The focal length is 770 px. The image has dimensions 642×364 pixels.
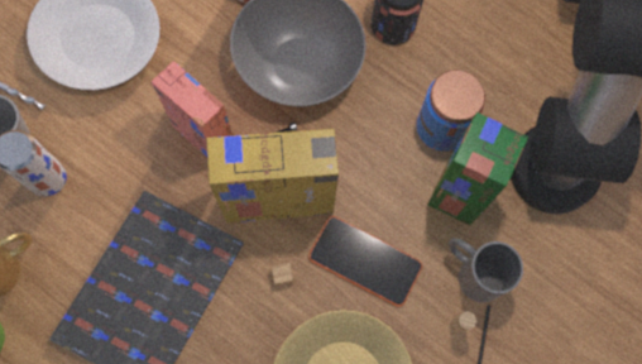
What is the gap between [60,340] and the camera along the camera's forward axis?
1.051 m

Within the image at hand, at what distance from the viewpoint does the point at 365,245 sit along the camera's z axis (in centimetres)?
109.4

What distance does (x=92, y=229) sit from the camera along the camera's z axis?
1.104 m

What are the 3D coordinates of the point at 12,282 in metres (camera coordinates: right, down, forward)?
(-0.408, 0.133, 1.067)

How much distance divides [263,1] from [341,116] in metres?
0.205

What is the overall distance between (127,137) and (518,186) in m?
0.575

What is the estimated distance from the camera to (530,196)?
1.093 m

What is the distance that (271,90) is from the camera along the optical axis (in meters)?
1.145

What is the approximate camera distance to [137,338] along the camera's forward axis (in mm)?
1053

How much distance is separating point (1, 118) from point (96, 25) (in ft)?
0.628

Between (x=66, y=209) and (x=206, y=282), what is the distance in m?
0.224

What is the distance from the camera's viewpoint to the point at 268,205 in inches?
40.61

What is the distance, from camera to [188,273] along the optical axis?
107.7 centimetres

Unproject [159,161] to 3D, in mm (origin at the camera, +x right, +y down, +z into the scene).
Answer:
(-230, -30, 1133)
